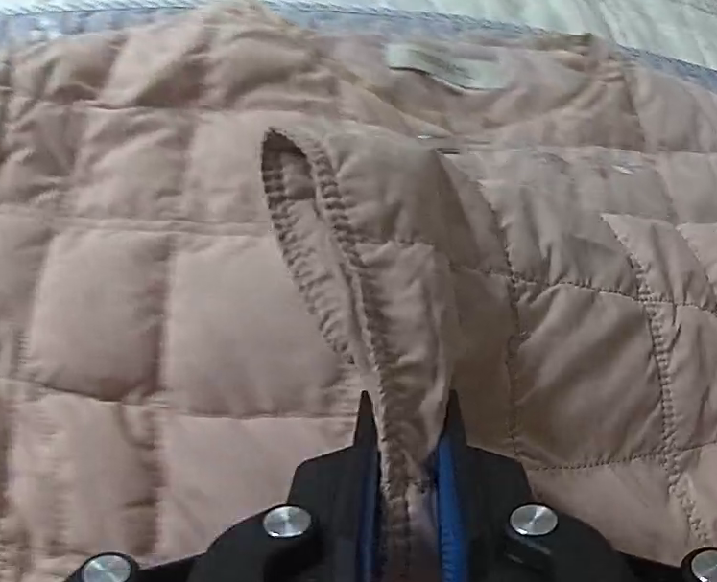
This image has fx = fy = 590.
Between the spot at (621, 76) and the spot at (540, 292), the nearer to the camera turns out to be the spot at (540, 292).
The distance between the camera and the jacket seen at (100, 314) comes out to 18.1 cm.
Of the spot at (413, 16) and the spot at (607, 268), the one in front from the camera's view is the spot at (607, 268).
